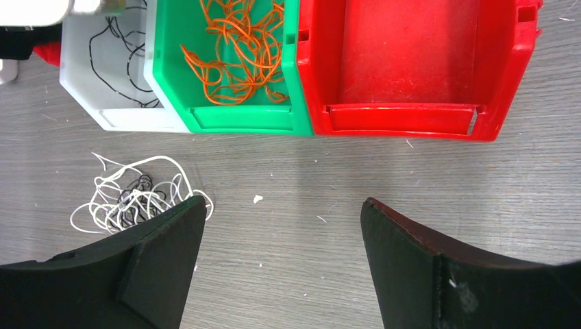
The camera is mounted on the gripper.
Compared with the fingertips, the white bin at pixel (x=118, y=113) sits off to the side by 16.8 centimetres to the left.
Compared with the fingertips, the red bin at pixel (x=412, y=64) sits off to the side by 10.1 centimetres to the right.
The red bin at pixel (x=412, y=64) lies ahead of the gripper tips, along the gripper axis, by 12.6 centimetres.
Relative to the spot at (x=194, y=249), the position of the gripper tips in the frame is higher.
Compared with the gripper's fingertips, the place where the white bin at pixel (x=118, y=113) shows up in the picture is higher.
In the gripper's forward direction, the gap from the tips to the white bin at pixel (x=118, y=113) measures 15.3 centimetres.
